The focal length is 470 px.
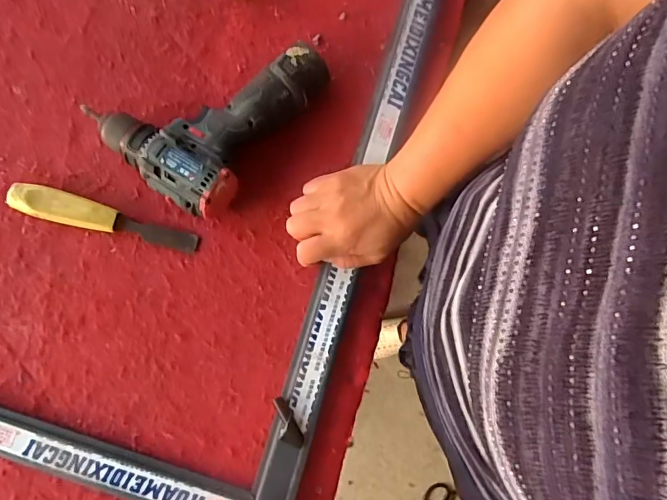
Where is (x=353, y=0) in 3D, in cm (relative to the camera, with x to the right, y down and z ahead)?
(2.2, -28.5, 53.9)

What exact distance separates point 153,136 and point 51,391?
26.8 cm

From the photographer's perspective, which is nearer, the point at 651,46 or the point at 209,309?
the point at 651,46

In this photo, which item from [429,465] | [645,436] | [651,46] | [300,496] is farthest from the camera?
[429,465]

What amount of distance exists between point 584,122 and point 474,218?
0.630 feet

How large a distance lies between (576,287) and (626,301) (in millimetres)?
18

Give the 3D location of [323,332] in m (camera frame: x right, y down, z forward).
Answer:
(-0.010, 0.080, 0.455)

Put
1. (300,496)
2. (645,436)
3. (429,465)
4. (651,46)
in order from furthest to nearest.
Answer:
1. (429,465)
2. (300,496)
3. (651,46)
4. (645,436)

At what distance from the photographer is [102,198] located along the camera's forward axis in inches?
18.68

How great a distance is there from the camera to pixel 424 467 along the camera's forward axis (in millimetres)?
1238

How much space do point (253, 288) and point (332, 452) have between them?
17.5 cm

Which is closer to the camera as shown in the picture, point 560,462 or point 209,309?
point 560,462

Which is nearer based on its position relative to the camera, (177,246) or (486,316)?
(486,316)

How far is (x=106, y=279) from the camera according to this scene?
18.21 inches

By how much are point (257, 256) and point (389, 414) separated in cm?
99.2

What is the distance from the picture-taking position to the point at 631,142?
0.161 m

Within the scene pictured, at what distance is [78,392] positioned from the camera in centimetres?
44.5

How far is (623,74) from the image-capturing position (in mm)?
169

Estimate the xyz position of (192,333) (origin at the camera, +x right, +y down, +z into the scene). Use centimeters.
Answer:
(-14.1, 8.3, 46.0)

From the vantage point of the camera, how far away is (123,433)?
43.9 cm

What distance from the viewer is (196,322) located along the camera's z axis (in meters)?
0.461

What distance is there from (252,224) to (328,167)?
0.105 m

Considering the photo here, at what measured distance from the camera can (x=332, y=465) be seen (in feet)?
1.482
